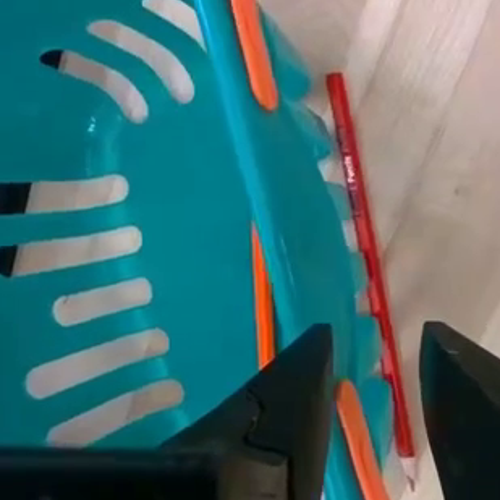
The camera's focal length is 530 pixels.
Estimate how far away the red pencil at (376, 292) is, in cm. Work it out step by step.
True span ≈ 17.4 cm
Edges: (334, 72), (414, 486)
Span in pixels = √((414 - 334)² + (486 - 72)²) = 422 px
Distance from the camera = focal length × true span / span in pixels = 530 × 17.4 / 422 = 21.9 cm
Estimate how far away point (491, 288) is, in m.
0.200
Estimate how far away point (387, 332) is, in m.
0.215
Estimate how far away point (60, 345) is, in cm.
23.6
